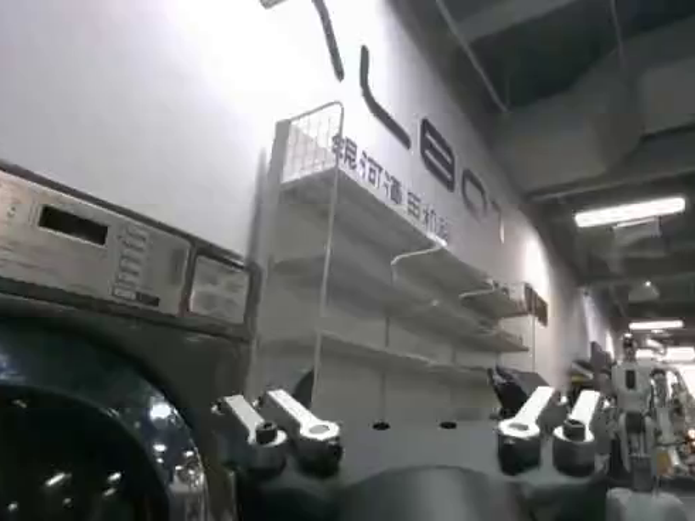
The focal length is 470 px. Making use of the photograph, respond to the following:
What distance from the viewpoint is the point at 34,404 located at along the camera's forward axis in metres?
0.49

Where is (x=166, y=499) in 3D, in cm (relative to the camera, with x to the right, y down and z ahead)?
(-20.9, 27.6, 55.2)

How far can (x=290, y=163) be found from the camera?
71.94 inches

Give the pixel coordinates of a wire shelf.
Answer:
[380, 271]

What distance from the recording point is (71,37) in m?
1.30

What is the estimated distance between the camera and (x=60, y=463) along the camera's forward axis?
51.1 centimetres

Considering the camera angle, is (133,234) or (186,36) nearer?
(133,234)

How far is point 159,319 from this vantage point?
588 millimetres

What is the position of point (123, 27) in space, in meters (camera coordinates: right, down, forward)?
(-0.647, -0.675, 1.419)

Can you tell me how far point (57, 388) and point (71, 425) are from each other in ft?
0.17

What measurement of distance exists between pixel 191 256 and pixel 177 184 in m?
0.94

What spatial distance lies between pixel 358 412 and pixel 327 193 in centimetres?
92.1

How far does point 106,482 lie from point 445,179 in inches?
106.95

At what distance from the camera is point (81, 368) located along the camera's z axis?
0.52 meters

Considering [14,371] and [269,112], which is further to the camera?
[269,112]

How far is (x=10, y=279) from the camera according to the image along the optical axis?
466 millimetres

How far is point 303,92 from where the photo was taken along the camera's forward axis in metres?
2.02
